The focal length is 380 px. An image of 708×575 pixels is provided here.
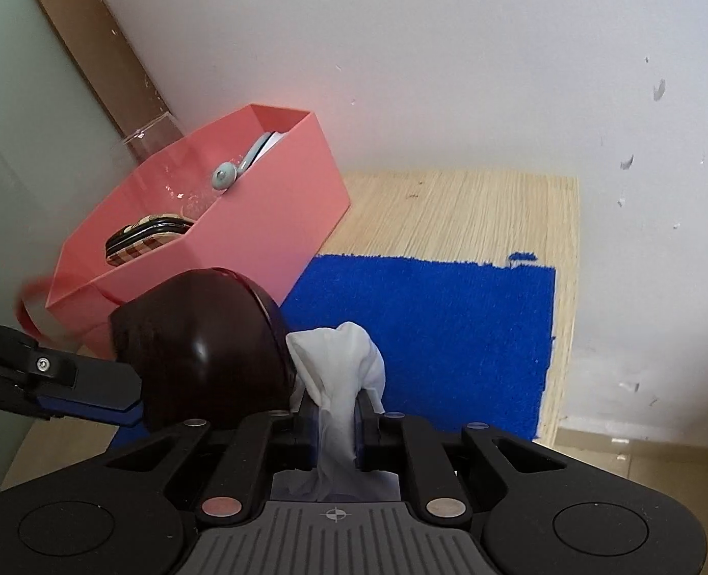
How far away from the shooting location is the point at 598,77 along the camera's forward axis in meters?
0.19

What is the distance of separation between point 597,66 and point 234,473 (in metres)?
0.29

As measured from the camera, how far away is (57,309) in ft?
0.64

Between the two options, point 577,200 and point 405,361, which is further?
point 577,200

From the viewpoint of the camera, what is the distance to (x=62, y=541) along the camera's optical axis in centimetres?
3.6

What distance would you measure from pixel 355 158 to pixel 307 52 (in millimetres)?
105

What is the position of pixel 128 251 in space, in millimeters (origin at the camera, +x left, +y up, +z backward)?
(120, 21, -180)

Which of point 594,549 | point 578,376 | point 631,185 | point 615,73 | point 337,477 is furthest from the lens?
point 578,376

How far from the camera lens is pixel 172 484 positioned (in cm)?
5.9

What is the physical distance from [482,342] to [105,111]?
41.7cm

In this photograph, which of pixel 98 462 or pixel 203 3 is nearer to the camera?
pixel 98 462

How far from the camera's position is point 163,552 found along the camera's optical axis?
0.04 m

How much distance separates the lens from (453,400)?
0.16 m

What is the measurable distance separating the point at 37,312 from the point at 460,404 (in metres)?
0.38

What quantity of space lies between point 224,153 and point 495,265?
284 mm

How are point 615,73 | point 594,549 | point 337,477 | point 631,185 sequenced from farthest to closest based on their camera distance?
point 631,185 > point 615,73 > point 337,477 > point 594,549

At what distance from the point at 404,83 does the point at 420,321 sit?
7.28 inches

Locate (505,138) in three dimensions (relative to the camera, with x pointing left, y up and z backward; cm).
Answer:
(-11.5, 11.3, -25.8)

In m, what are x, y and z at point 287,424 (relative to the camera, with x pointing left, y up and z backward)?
(0.017, -0.035, -0.094)

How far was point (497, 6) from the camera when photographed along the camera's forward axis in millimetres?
186

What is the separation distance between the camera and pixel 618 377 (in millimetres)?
394

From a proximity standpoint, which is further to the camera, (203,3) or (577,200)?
(203,3)

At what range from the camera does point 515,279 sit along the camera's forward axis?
0.19 meters
